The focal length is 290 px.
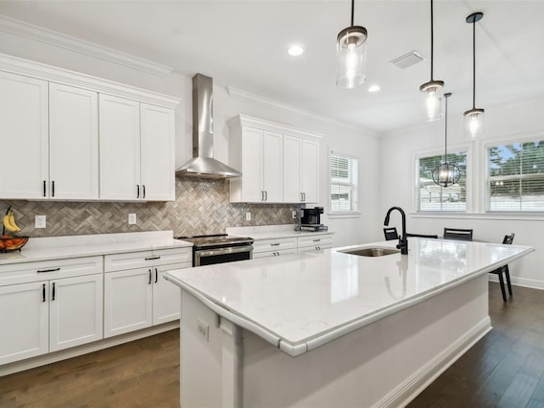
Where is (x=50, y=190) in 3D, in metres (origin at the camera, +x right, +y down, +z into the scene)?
(-1.97, -0.12, 2.51)

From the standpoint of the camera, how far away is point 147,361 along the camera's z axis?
2429 mm

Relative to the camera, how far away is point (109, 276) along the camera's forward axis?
2.59 meters

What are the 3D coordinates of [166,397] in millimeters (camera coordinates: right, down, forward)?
(-724, 1322, 1962)

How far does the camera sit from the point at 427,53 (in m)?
3.28

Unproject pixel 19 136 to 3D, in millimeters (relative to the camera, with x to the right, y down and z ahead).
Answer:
(-2141, -573, 2390)

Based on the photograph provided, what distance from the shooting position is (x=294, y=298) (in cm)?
124

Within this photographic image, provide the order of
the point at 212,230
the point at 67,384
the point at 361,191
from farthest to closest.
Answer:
the point at 361,191
the point at 212,230
the point at 67,384

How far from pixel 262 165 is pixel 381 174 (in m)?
3.73

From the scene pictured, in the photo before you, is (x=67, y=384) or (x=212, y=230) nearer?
(x=67, y=384)

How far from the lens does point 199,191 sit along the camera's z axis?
12.6 ft

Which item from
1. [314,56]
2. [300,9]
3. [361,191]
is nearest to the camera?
[300,9]

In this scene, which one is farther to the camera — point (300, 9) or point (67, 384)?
point (300, 9)

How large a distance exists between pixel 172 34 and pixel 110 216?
2000 millimetres

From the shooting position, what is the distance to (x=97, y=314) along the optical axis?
99.3 inches

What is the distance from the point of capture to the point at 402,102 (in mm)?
4757

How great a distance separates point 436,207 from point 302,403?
5.60 m

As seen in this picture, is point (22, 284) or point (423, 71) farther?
point (423, 71)

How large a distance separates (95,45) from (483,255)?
162 inches

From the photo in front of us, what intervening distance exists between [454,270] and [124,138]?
3.05 metres

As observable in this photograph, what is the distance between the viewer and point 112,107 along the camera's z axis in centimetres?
286

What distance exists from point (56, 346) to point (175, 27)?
9.84 feet

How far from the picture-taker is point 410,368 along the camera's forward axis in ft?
6.63
